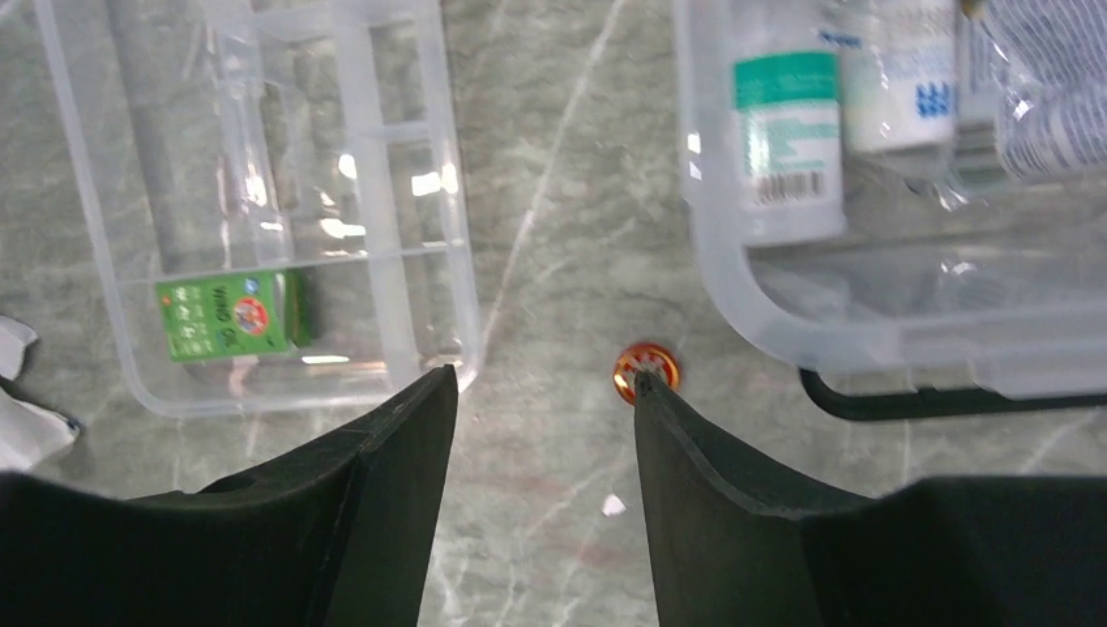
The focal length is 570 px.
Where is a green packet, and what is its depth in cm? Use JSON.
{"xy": [233, 314], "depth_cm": 22.8}
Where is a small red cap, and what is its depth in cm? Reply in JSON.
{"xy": [644, 358], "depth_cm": 22.6}
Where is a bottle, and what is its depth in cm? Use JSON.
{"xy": [786, 111], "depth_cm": 16.5}
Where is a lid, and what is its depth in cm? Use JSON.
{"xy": [259, 114], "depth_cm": 23.5}
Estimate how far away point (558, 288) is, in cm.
23.0
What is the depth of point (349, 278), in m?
0.242
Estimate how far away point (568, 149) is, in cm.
22.1
